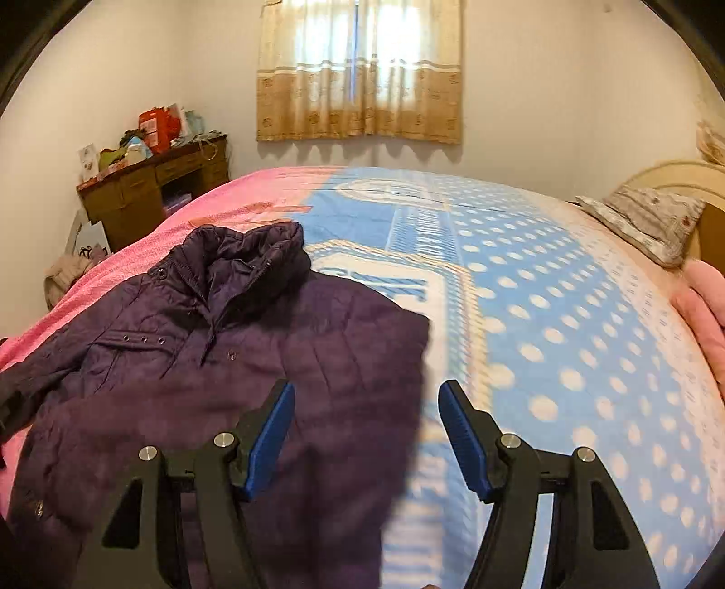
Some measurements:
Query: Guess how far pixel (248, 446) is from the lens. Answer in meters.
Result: 0.071 meters
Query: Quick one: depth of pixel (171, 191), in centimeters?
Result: 145.8 centimeters
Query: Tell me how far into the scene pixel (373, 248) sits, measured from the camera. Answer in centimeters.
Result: 45.0 centimeters
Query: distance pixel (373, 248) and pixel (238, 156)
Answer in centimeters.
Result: 198.5 centimeters
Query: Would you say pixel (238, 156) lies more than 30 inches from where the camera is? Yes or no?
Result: yes
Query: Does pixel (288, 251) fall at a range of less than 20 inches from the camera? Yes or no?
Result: yes
